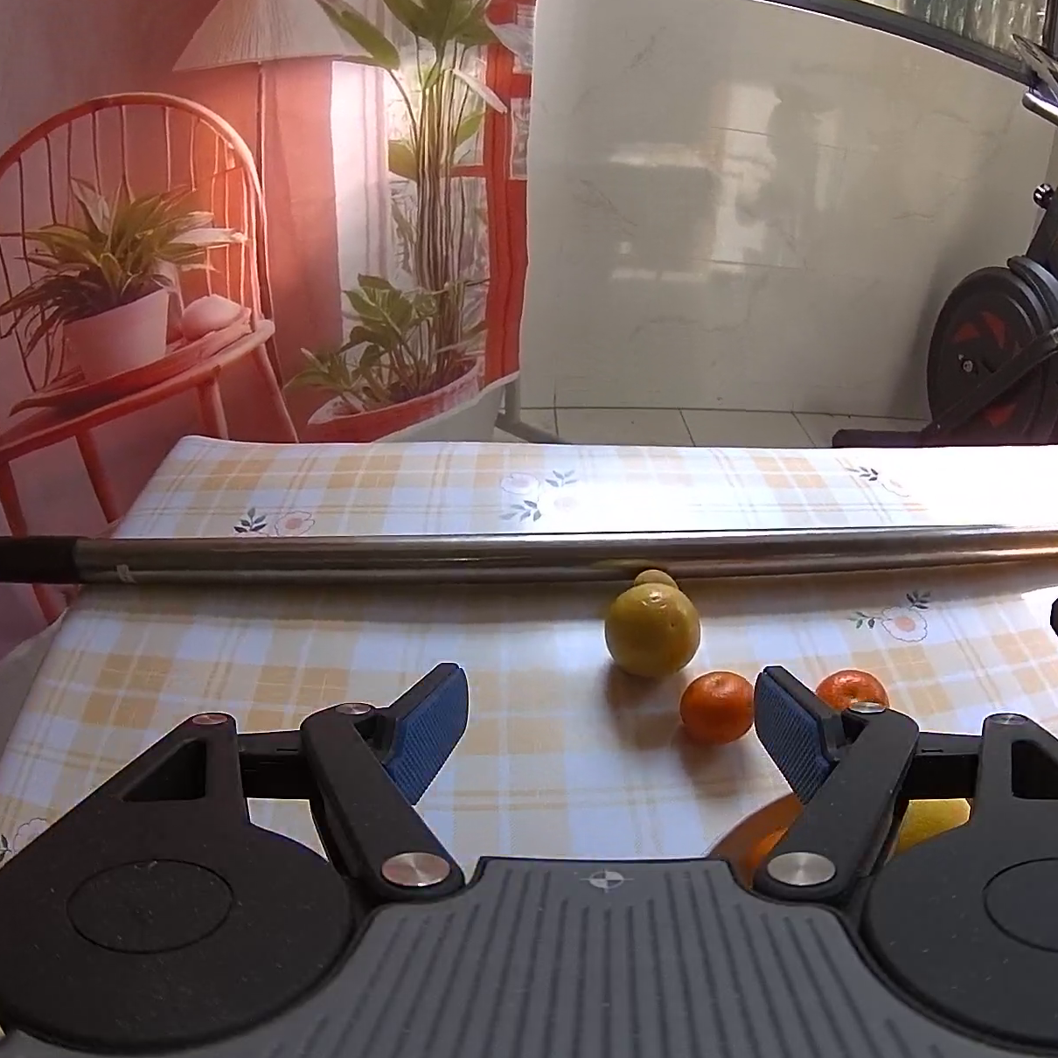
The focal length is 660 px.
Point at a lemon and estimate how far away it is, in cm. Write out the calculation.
Position in the image: (651, 623)
Edges: (604, 629), (699, 629)
Span in pixels = 699 − 604 = 95 px
Real span ≈ 4.5 cm
Distance from the camera = focal length × real span / span in pixels = 660 × 4.5 / 95 = 31.3 cm
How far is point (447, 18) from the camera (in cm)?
71.8
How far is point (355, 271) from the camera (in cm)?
83.8
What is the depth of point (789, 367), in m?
1.527
